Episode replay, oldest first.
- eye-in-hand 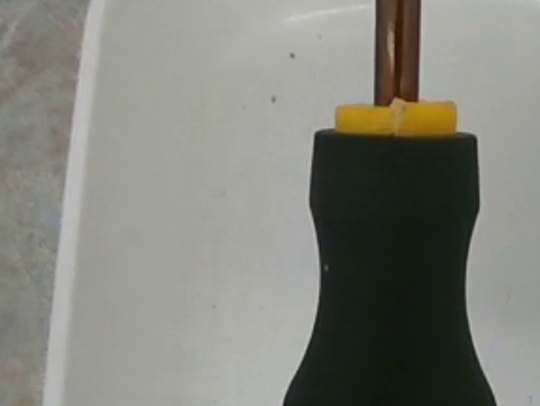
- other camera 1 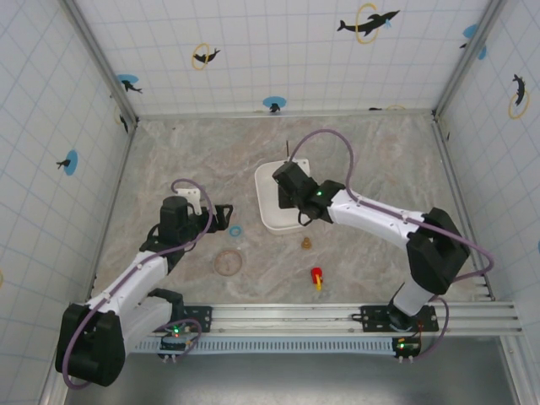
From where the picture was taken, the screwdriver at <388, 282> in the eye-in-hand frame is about 8 centimetres away.
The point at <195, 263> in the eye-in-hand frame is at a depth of 25 centimetres.
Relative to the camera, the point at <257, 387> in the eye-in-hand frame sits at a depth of 23 centimetres.
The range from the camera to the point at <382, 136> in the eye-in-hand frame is 9 centimetres.
